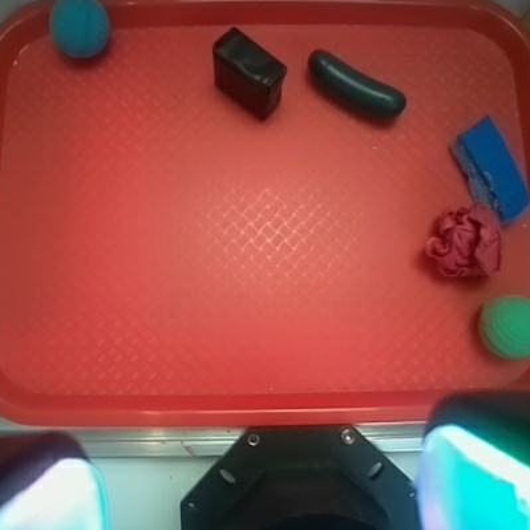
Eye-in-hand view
Find a black box. Give the pixel, then the depth in millimeters.
Answer:
(x=249, y=72), 275 mm
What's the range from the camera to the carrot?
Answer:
This image doesn't seem to have a carrot in it.
Where in the image do you see a red tray, and how far from the camera (in millimeters)?
Answer:
(x=259, y=364), 296 mm
